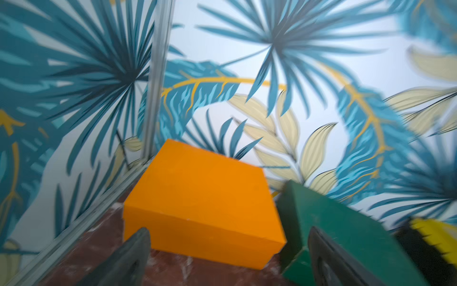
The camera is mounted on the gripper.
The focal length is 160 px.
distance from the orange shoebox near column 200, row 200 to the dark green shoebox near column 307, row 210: 317 mm
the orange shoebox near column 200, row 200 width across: 338 mm
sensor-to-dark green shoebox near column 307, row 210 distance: 466 mm
